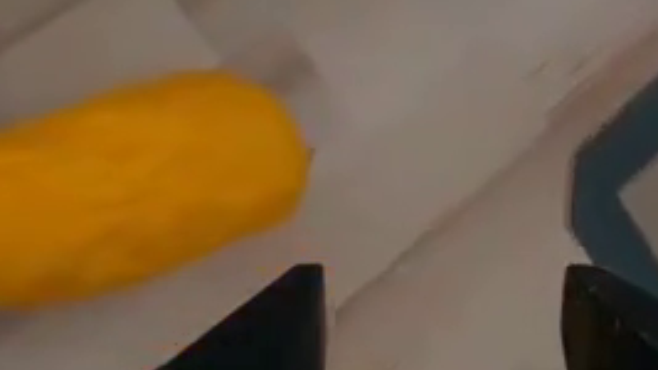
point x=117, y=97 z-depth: 0.23 m
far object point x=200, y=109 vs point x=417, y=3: point x=417, y=3
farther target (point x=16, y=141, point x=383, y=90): point x=383, y=90
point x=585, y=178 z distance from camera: 0.32 m
